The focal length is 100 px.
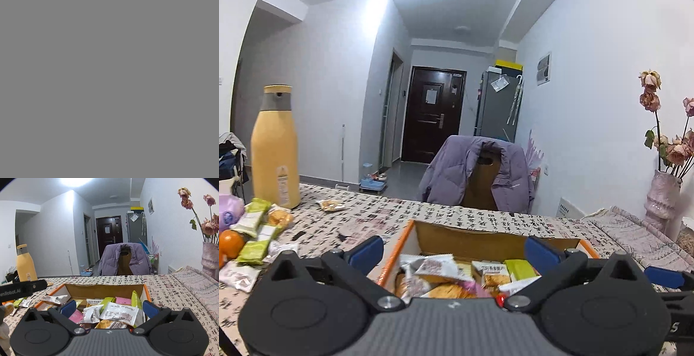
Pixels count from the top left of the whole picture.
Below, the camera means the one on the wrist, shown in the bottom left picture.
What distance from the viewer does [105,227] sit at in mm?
4278

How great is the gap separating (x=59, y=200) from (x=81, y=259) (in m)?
2.036

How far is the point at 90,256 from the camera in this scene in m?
3.826

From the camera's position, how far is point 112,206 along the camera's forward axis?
367.0 centimetres

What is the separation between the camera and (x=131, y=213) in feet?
8.142

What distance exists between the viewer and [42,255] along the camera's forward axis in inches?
108.17

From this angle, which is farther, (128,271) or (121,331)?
(128,271)

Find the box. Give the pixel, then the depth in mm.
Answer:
(104, 289), 373 mm

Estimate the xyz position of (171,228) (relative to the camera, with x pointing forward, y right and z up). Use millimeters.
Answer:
(1071, 824, 654)

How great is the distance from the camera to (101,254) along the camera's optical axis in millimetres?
4738

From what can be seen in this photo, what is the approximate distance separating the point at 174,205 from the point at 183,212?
22.9 centimetres

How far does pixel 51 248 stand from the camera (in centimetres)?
264.7

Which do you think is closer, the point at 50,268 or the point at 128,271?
the point at 128,271

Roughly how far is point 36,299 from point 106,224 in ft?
14.983

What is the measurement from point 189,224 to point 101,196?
11.347 ft

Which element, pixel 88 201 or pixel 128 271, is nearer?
pixel 128 271

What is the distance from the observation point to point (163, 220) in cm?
126.4

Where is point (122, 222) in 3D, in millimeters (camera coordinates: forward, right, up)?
(4079, 569, 2445)
